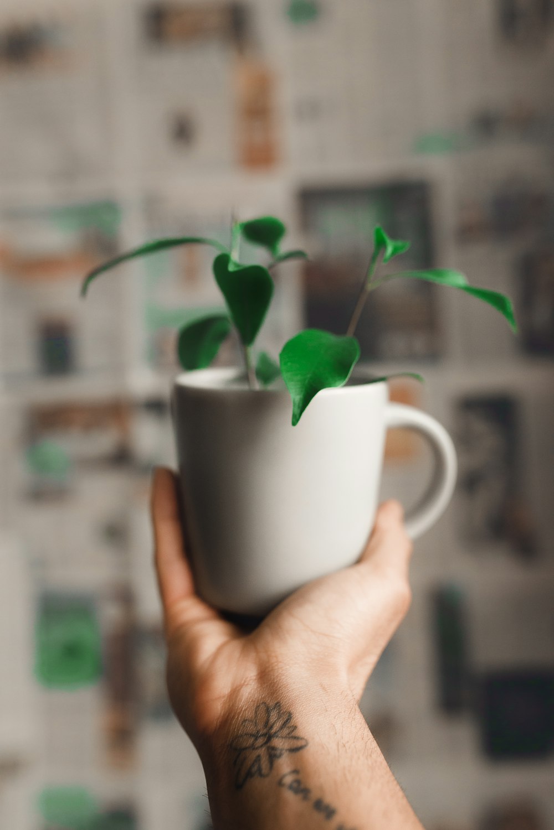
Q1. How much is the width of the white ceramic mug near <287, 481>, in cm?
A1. approximately 11.0 centimetres

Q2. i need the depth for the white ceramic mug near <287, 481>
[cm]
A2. approximately 32.5 centimetres

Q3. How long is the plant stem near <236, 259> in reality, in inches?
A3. approximately 2.7 inches

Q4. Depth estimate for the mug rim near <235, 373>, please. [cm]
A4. approximately 37.4 centimetres

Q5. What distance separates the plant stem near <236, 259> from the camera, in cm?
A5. approximately 32.5 centimetres

